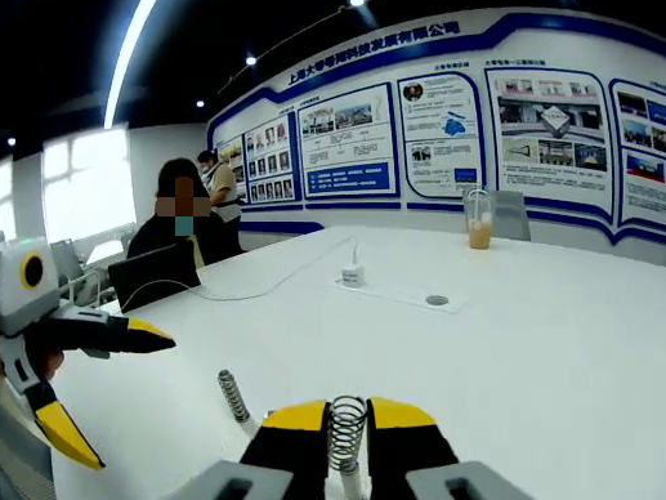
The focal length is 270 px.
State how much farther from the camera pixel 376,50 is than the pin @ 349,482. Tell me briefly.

1881 mm farther.

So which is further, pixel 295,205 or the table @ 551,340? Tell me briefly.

Pixel 295,205.

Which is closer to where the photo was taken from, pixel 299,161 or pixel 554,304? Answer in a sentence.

Pixel 554,304 is nearer the lens.

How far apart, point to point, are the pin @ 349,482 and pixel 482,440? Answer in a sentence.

The distance is about 126 mm.

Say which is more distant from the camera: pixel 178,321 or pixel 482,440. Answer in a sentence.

Pixel 178,321 is the farther one.

